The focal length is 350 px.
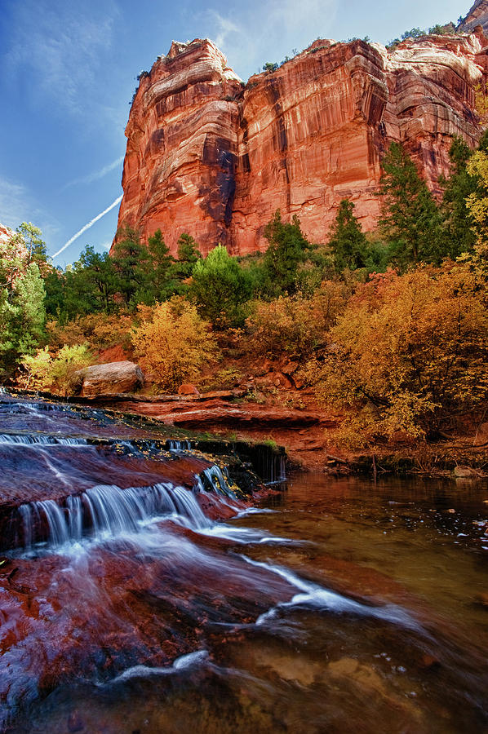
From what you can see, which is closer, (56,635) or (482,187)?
(56,635)

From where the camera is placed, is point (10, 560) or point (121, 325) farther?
point (121, 325)

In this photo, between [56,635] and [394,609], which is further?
[394,609]

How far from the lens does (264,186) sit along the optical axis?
5334cm

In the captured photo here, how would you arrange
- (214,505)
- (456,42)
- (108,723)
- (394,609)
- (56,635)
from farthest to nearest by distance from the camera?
(456,42)
(214,505)
(394,609)
(56,635)
(108,723)

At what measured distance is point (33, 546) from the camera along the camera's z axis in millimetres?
3670

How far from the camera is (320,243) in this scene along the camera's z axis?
46.8m

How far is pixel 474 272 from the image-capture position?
36.0 feet

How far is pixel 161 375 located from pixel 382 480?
1123 centimetres

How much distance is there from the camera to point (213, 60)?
60.7 metres

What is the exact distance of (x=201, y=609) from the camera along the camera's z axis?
291 cm

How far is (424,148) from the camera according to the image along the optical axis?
48188 mm

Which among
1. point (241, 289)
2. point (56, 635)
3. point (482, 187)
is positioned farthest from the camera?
point (241, 289)

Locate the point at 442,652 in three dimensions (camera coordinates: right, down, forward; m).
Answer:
(1.32, 1.90, 2.34)

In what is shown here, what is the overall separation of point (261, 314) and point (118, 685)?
56.9 feet

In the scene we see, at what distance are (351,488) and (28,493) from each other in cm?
756

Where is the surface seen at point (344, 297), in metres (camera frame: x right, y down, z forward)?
(5.66, -3.92, 19.75)

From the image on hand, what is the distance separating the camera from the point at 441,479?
392 inches

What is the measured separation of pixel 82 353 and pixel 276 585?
21.2 m

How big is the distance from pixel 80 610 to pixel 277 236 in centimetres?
2547

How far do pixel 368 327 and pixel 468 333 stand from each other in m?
2.78

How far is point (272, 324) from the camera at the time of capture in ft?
60.1

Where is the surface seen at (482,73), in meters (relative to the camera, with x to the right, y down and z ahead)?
(41.36, -50.84, 60.91)
